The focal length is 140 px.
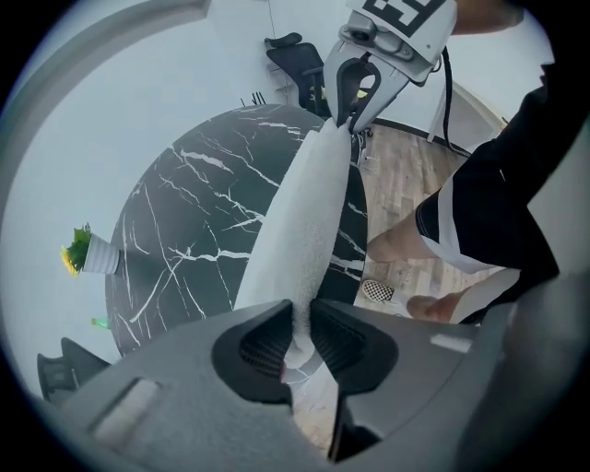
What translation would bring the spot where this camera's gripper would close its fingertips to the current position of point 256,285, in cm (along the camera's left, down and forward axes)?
(4.8, -0.1, 2.0)

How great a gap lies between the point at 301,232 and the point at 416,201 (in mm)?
1160

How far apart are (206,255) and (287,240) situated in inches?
4.66

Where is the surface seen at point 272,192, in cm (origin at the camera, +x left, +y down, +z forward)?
(3.4, -5.5, 18.1)

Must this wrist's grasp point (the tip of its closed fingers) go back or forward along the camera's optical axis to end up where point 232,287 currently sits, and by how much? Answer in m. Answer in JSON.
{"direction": "forward", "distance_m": 0.034}

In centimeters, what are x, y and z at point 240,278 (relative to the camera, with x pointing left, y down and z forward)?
(6.4, 5.2, 14.6)

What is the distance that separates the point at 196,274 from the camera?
0.157m

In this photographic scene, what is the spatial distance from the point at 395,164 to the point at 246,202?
1.328m

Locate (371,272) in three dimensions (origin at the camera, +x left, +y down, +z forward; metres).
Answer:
(-0.441, 0.237, 0.760)

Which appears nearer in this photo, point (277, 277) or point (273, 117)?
point (277, 277)

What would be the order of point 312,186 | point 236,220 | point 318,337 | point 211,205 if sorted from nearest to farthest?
point 318,337
point 312,186
point 236,220
point 211,205

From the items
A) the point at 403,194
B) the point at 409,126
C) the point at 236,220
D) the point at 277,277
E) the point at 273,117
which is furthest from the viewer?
the point at 409,126

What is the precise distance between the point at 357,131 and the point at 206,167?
27.8 centimetres

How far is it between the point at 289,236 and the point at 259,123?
0.306 m

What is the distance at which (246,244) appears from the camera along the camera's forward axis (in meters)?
0.160

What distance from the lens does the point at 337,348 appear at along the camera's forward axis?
7.4 cm

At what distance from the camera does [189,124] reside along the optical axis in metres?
0.616

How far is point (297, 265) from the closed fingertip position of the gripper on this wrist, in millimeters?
29

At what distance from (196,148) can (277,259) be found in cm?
39.0

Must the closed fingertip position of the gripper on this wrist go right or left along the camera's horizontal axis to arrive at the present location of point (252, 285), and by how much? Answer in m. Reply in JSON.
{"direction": "left", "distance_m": 0.054}

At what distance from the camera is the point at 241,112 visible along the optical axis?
0.329 m

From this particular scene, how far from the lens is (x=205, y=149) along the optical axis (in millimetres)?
275

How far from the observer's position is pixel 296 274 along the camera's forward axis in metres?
0.121

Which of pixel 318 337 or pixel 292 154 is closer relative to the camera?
pixel 318 337

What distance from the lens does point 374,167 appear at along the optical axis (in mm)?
1001

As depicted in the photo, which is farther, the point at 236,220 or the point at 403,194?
the point at 403,194

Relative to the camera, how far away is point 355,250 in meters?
0.136
